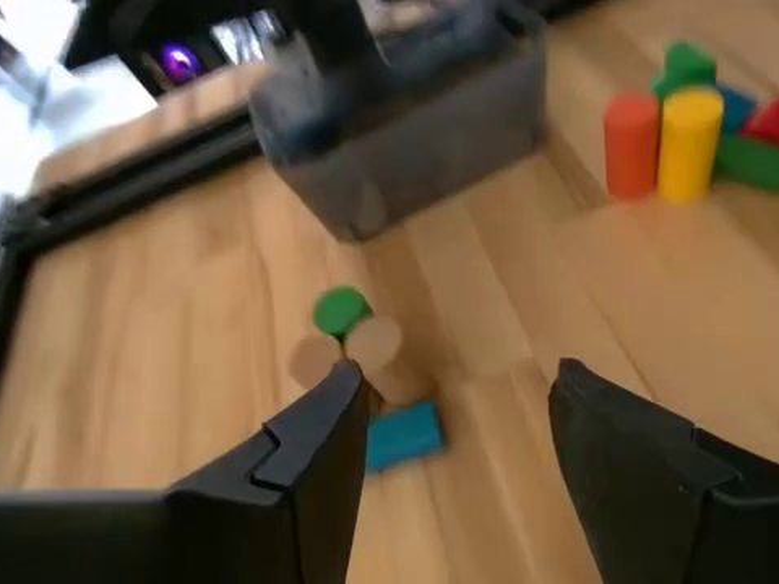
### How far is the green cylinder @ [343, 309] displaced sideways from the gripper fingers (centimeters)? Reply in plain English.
Just about 4.8 cm to the left.

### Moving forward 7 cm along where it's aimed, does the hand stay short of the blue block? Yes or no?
yes

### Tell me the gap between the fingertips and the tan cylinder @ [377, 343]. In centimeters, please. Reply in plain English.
About 16.9 cm straight-line.

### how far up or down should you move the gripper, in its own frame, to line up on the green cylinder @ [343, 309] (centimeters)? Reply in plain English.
It's 5.3 cm down.

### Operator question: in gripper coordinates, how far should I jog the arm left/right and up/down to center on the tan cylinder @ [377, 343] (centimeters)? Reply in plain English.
You'd move 2.7 cm to the left and 6.2 cm down.

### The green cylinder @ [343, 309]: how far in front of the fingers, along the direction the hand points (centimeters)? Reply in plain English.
Approx. 18.1 cm.

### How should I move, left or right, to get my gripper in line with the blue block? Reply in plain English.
Pretty sure it's left.

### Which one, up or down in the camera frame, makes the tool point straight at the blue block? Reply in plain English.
Down, in its own frame.

